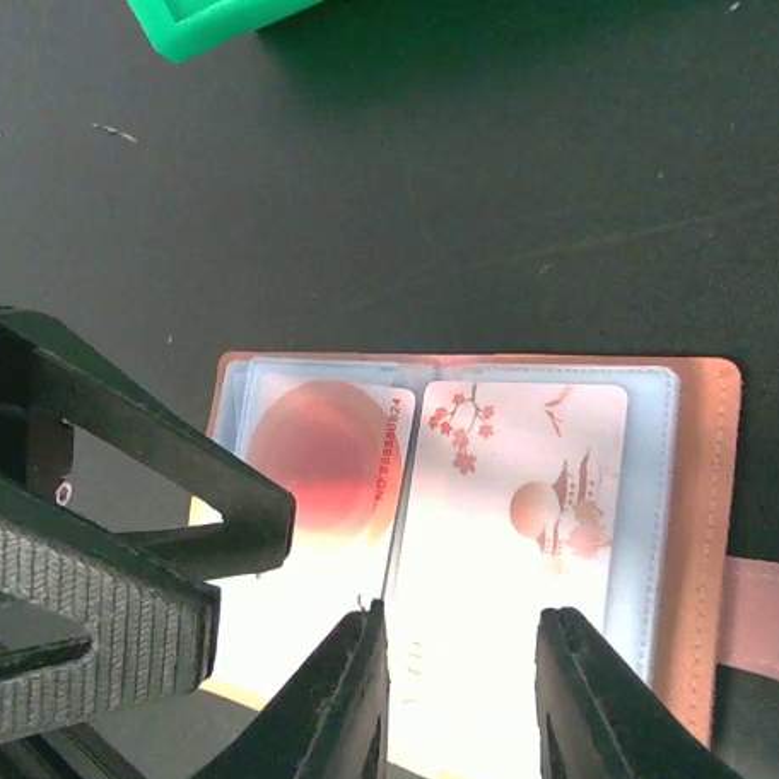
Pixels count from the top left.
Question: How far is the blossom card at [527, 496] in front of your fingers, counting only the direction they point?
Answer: ~0.059 metres

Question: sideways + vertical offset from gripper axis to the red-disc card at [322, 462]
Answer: left by 0.038 metres, then down by 0.022 metres

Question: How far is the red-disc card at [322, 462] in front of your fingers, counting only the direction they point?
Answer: ~0.089 metres

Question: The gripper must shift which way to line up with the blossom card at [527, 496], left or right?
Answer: right

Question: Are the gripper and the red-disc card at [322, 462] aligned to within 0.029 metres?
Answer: no

